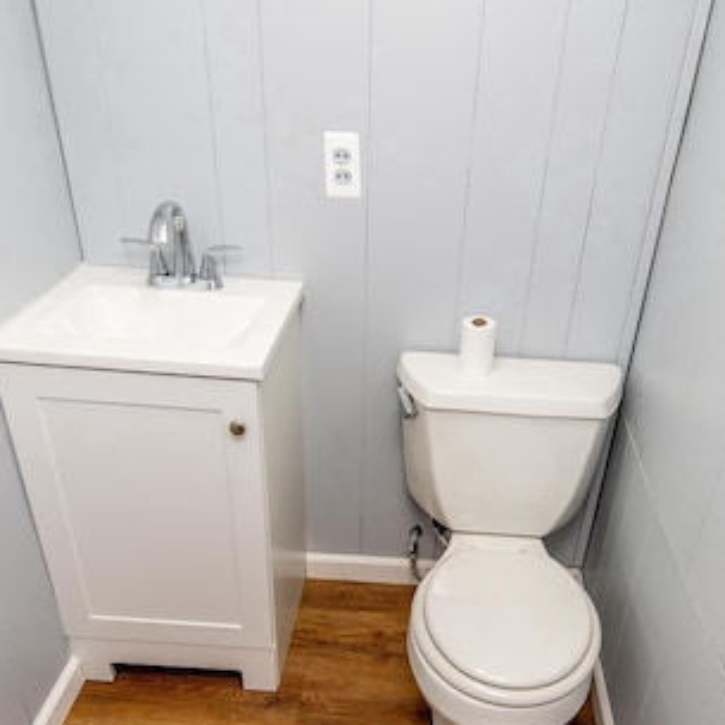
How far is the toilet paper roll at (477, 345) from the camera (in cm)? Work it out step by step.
Endpoints: (480, 314), (476, 376)
Real span: about 13.3 cm
Span in the image = sqrt((480 - 476)^2 + (376 - 314)^2) = 62 px
Focal length: about 720 px
Depth = focal length * real span / span in the image = 720 * 13.3 / 62 = 154.5 cm
